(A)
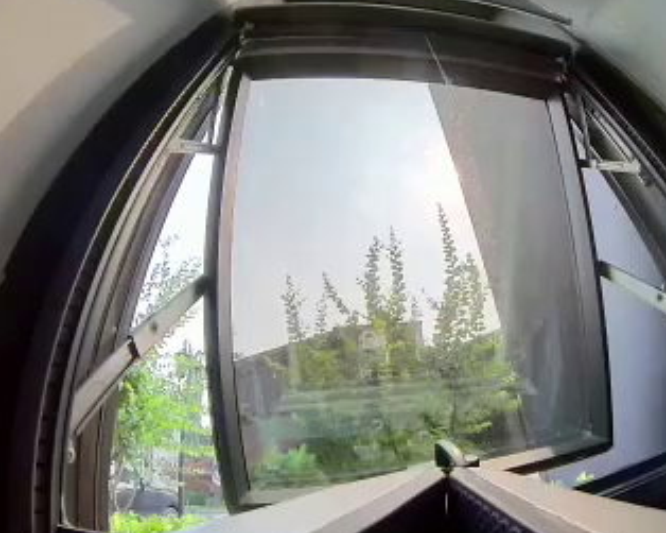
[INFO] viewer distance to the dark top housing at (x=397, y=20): 544 mm
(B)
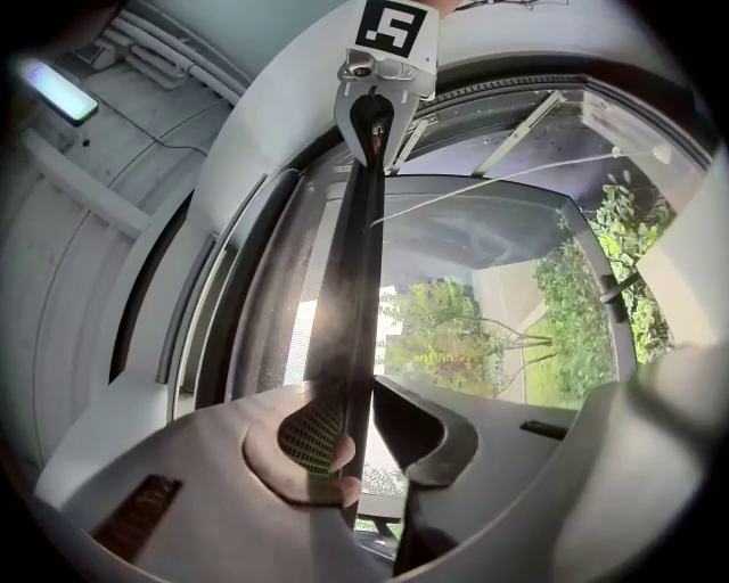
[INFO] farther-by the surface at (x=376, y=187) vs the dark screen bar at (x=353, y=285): 33 mm
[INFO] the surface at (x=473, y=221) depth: 363 mm
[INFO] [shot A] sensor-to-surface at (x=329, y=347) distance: 512 mm
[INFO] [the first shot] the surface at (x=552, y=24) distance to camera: 542 mm
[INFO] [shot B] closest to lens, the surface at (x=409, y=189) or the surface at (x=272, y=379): the surface at (x=272, y=379)
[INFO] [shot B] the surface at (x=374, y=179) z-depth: 156 mm
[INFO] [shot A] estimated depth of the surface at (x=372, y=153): 580 mm
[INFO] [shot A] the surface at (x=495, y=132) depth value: 577 mm
